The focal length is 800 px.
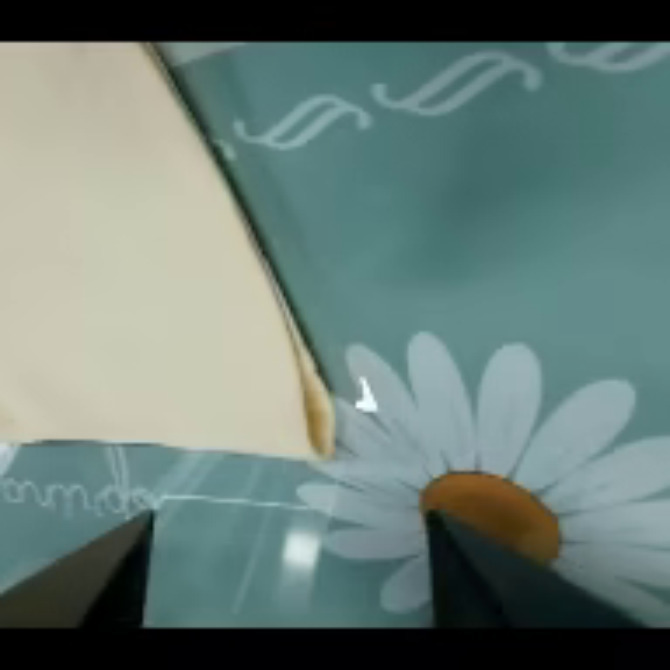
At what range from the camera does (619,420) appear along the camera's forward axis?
18.4cm

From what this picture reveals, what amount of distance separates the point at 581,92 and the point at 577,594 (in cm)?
9.1

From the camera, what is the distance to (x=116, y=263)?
22.4cm

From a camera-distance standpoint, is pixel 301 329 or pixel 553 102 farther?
pixel 301 329

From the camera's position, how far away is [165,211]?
0.205 m

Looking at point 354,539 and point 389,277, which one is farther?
point 354,539

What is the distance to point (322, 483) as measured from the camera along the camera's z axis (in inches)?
9.49

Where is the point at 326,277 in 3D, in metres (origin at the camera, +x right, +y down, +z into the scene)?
(-0.002, -0.014, 0.197)

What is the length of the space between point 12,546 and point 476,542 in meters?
0.273

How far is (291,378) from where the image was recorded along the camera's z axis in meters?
0.216

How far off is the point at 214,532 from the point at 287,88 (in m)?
0.169

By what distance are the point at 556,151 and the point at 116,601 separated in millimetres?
124

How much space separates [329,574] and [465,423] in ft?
0.306

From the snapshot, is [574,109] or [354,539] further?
[354,539]

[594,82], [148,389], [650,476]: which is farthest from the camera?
[148,389]

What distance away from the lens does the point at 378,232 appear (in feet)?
0.601

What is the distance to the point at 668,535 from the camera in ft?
0.644

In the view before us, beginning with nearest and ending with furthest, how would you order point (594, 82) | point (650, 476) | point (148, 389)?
point (594, 82) → point (650, 476) → point (148, 389)

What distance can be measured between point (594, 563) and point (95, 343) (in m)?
0.159

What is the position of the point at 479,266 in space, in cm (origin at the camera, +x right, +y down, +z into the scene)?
(3.1, -1.5, 17.7)

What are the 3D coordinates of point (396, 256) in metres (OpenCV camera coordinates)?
(0.014, -0.018, 0.185)

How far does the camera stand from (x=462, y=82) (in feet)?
0.516

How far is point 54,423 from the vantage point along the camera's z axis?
0.929ft
